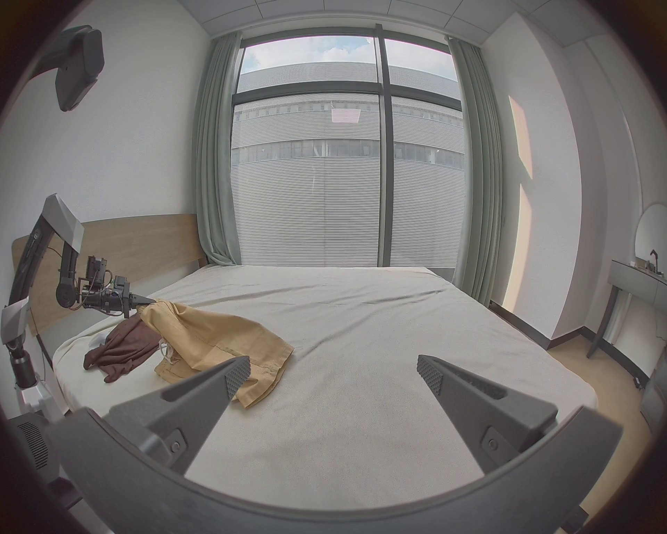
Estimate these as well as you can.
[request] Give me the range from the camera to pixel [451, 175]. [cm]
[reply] Around 131.9 centimetres.
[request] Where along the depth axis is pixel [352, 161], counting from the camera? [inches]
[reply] Around 55.9 inches.
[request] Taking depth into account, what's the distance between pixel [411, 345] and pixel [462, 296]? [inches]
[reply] Around 23.8 inches.
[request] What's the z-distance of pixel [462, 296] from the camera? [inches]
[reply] Around 34.6 inches.
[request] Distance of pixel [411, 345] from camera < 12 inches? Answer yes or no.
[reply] No.
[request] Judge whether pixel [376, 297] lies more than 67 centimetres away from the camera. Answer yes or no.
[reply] Yes.
